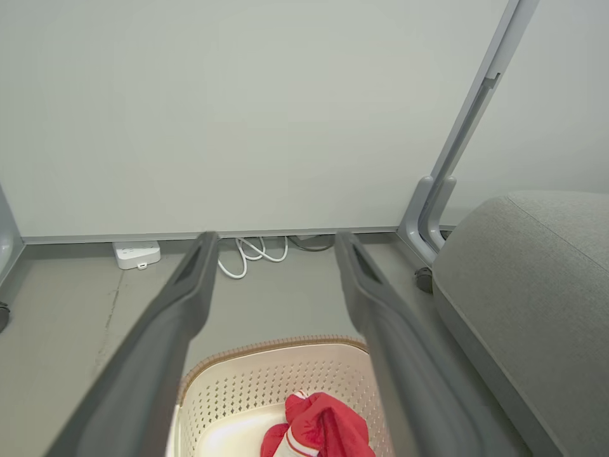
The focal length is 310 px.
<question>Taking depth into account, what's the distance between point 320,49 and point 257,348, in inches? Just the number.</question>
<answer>20</answer>
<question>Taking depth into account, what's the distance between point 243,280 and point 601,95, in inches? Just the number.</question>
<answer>40</answer>
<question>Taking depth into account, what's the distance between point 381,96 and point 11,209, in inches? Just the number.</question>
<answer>30</answer>
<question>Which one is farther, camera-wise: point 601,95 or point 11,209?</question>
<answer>point 601,95</answer>
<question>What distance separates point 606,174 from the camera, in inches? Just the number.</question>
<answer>40</answer>
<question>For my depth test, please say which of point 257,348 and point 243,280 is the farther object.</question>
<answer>point 243,280</answer>
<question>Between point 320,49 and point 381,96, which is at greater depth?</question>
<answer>point 381,96</answer>
